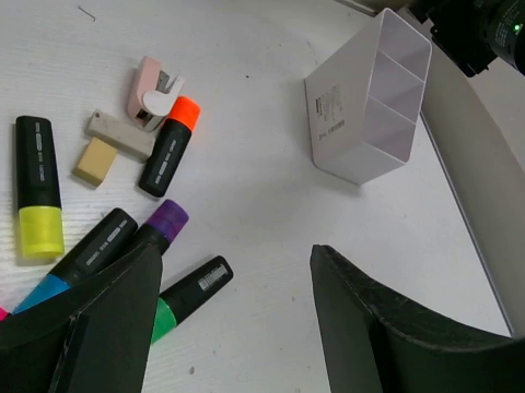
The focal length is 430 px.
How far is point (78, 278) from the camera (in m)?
0.285
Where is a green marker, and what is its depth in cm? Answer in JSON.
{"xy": [186, 297], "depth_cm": 33.1}
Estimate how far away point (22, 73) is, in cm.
32.7
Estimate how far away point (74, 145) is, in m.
0.332
